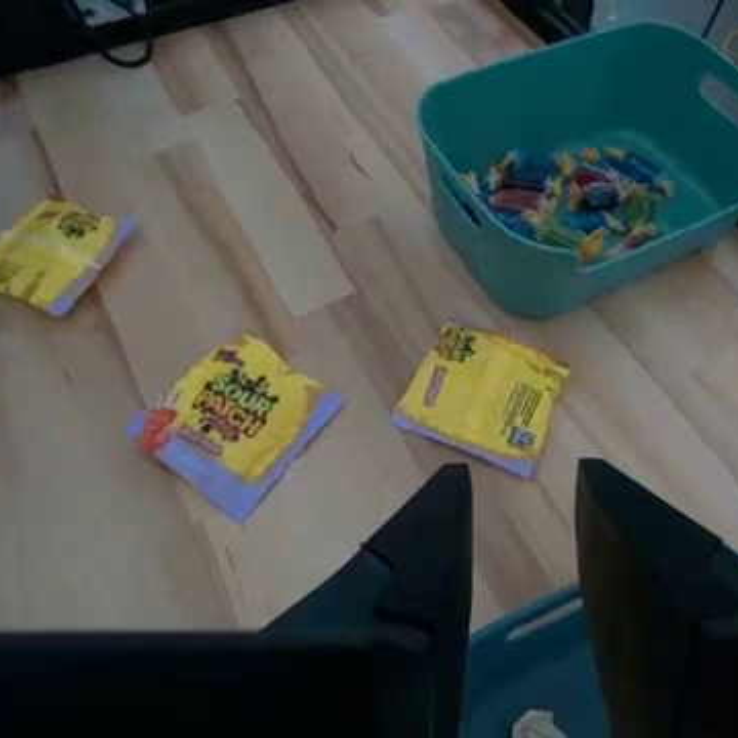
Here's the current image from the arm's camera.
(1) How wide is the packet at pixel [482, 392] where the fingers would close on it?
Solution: ~7.6 cm
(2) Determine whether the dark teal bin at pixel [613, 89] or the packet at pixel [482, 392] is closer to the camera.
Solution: the packet
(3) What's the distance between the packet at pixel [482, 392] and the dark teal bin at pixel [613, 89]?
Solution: ~24.5 cm
